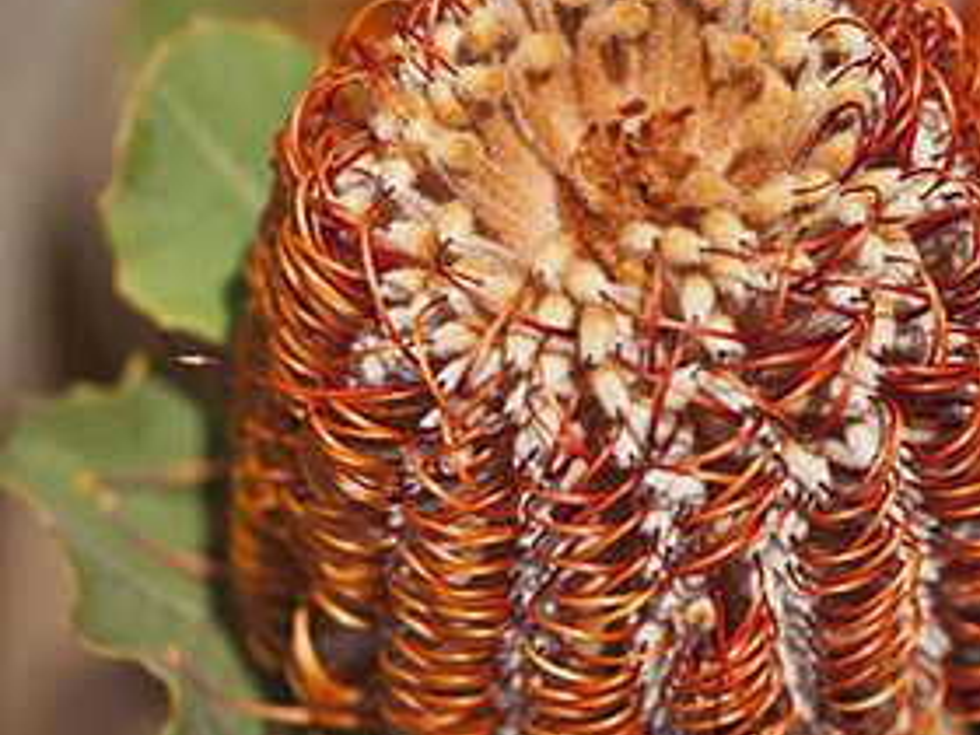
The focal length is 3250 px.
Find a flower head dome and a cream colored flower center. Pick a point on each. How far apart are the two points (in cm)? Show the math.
Flower head dome: pixel (673, 404), depth ≈ 27.8 cm
Cream colored flower center: pixel (628, 173), depth ≈ 28.4 cm
Difference across the image ≈ 2.0 cm
Depth difference = 28.4 - 27.8 = 0.6 cm
Distance = √(difference across the image² + depth difference²) = √(2.0² + 0.6²) = 2.1 cm
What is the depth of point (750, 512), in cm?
27.8
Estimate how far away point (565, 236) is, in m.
0.28
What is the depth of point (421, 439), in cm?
27.9
